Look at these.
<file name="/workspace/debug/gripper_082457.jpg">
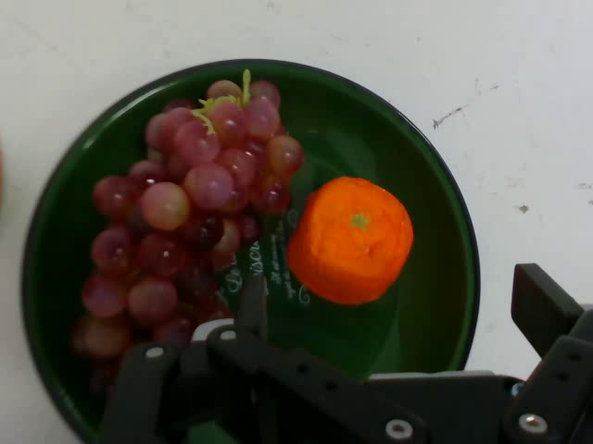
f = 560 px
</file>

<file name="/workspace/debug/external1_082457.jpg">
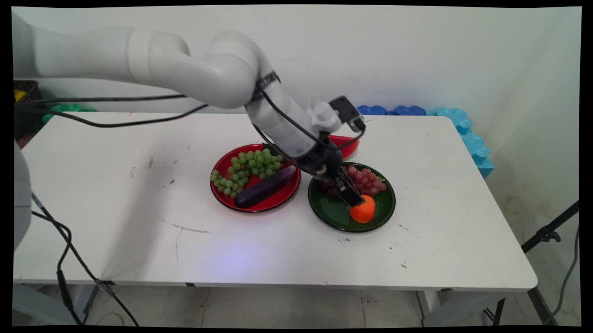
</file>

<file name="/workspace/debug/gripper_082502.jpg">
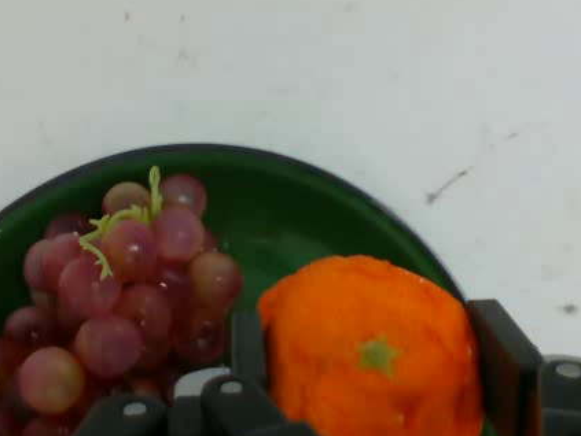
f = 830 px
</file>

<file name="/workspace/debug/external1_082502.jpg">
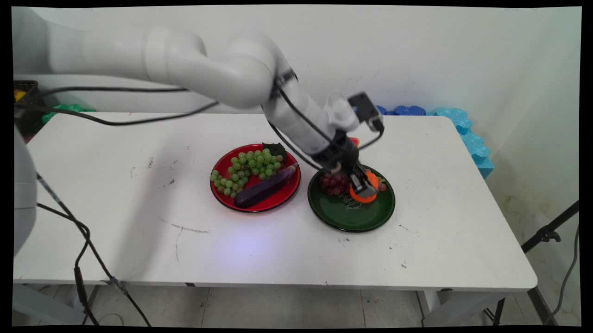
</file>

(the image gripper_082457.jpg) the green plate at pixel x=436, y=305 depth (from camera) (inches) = 11.4
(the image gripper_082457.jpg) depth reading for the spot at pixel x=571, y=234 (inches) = 12.8
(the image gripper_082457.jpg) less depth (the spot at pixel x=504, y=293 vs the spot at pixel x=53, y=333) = spot at pixel x=53, y=333
